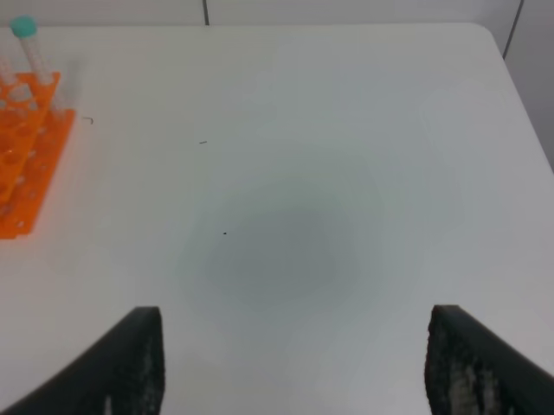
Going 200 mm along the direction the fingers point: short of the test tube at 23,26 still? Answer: Yes.
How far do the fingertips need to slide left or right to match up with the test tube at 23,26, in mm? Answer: Left 211 mm.
